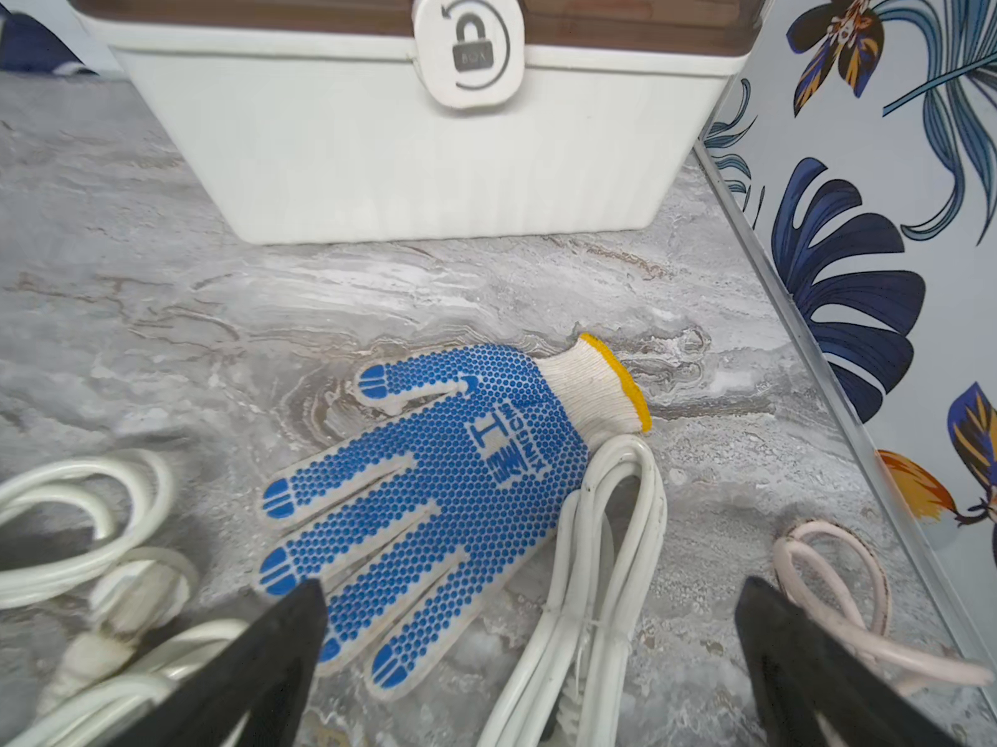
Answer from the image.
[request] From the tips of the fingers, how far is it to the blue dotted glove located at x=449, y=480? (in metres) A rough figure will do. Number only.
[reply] 0.15
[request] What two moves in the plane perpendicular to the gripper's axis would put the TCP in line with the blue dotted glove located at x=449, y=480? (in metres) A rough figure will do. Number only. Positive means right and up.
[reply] [-0.05, -0.07]
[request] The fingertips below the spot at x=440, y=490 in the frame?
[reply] yes
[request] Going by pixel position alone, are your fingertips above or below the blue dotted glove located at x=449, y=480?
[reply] below
